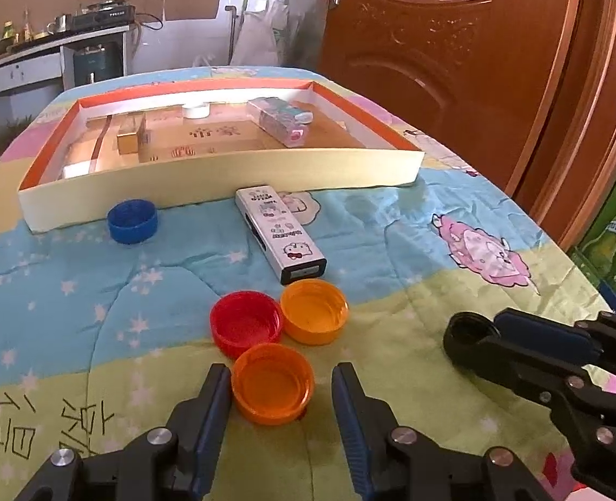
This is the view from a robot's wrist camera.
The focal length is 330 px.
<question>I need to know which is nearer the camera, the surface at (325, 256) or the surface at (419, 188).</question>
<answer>The surface at (325, 256) sits closer.</answer>
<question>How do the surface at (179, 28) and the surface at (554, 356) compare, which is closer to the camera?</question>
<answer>the surface at (554, 356)</answer>
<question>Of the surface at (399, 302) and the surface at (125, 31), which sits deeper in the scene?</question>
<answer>The surface at (125, 31) is further.</answer>
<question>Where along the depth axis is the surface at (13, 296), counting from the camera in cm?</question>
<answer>Around 12.3 centimeters.</answer>
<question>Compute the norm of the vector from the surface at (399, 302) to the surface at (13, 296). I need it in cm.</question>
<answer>About 20.9 centimeters, straight-line.</answer>
